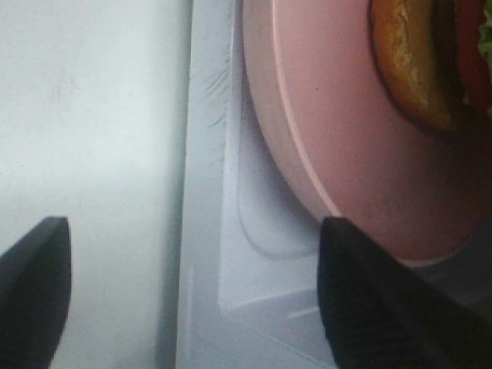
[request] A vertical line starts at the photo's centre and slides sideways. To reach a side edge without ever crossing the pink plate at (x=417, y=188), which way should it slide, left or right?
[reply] left
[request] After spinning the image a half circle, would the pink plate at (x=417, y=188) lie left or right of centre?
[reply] left
